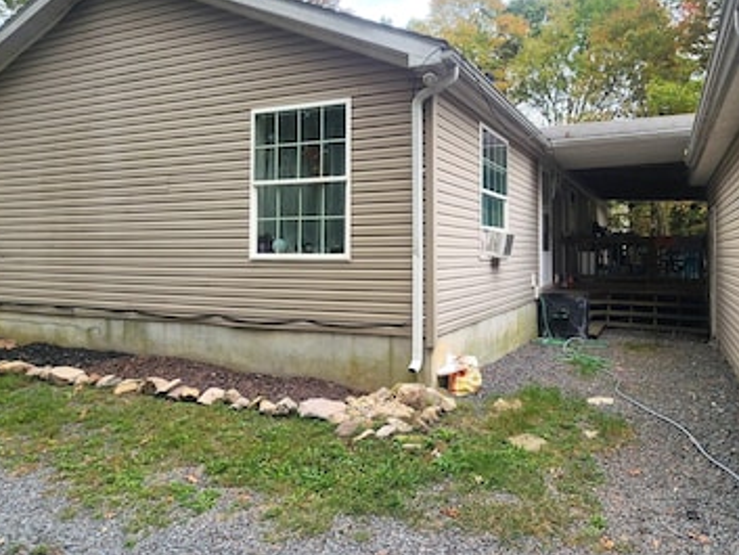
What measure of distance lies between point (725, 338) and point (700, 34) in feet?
50.0

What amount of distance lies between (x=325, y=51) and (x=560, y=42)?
17.8 metres

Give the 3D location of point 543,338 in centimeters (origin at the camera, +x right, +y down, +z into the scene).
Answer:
(285, 95, 849)

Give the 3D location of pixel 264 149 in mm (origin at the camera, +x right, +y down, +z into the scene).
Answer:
(-1114, -1450, 6138)

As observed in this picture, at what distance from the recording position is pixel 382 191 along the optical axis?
536 cm

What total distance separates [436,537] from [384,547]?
0.93 ft

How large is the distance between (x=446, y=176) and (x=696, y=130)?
112 inches

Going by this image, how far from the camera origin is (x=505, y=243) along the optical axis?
687 cm

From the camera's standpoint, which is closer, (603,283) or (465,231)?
(465,231)

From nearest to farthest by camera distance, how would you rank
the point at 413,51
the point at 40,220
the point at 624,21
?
the point at 413,51 → the point at 40,220 → the point at 624,21

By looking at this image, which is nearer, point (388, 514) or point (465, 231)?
point (388, 514)

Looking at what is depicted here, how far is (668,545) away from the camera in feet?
8.70

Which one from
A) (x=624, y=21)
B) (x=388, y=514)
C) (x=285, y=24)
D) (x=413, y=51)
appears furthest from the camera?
(x=624, y=21)

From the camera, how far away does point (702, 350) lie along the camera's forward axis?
733cm

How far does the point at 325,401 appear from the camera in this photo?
5.08 m

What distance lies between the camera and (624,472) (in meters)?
3.54

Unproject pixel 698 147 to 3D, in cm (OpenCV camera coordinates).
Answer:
(403, -159, 601)

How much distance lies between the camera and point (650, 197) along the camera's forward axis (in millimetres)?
14094

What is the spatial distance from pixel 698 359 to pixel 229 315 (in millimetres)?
5980

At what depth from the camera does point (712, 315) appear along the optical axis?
7.91 metres

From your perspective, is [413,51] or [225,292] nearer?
[413,51]

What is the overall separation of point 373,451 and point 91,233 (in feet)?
17.9

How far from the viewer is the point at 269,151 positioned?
20.1 feet
